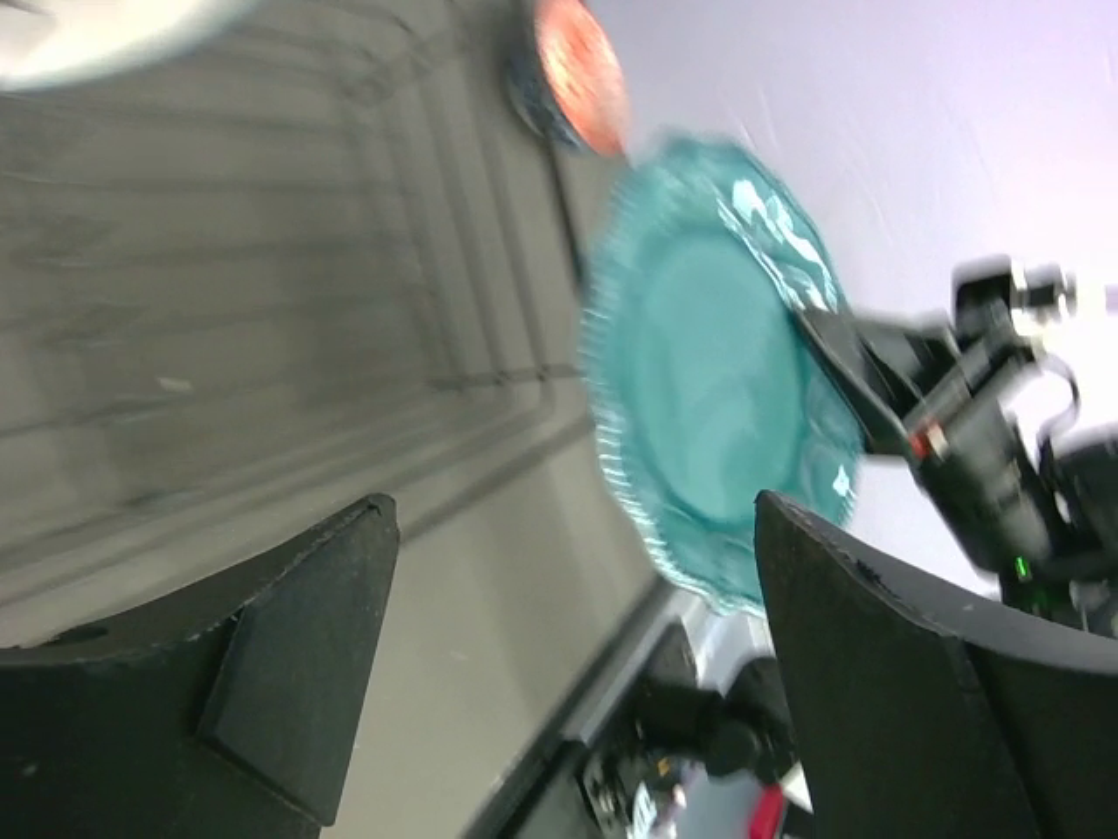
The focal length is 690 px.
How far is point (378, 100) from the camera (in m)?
0.414
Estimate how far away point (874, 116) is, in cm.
59.9
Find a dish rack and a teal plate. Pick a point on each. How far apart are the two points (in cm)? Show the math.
Dish rack: pixel (269, 296), depth ≈ 33.9 cm
Teal plate: pixel (717, 409), depth ≈ 29.9 cm
Offset in the image plane ≈ 22.1 cm
Depth offset = 33.9 − 29.9 = 4.0 cm
Distance = √(offset in the image plane² + depth offset²) = √(22.1² + 4.0²) = 22.5 cm
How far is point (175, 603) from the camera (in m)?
0.087
